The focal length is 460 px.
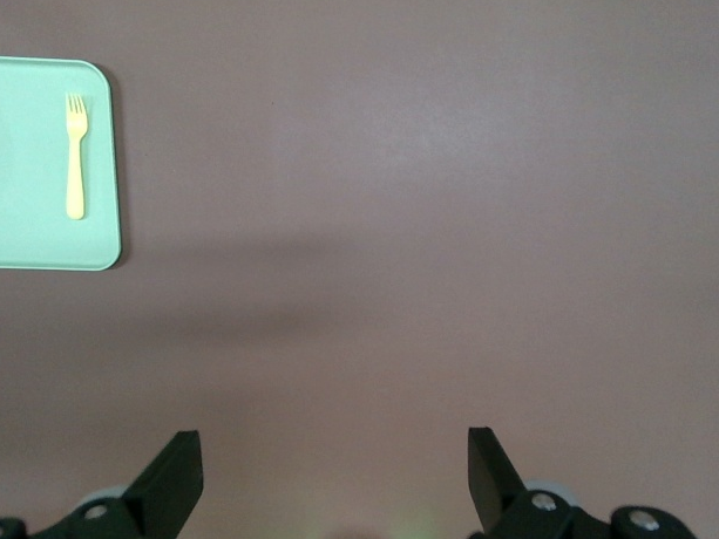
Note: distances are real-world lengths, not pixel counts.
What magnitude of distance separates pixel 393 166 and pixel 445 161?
68mm

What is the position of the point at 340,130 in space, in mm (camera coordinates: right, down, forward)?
(-24, -180, 587)

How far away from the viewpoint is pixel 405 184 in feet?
1.974

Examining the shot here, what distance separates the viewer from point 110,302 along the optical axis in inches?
25.02

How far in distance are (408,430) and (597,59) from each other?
0.569 metres

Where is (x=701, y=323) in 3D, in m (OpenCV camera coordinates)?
(0.494, 0.079, 0.641)

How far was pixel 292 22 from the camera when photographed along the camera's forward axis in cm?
56.0

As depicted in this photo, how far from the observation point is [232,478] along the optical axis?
2.275 ft

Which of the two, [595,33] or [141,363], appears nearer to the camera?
[595,33]

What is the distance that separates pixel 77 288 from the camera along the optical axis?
631 mm

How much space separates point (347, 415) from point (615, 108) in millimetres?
558

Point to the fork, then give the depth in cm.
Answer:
(74, 156), 58.7 cm

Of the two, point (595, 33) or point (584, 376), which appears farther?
point (584, 376)

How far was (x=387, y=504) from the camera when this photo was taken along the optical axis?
2.305 feet

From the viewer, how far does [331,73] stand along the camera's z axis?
572 mm

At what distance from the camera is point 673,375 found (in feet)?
2.159

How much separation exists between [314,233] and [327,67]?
0.213m
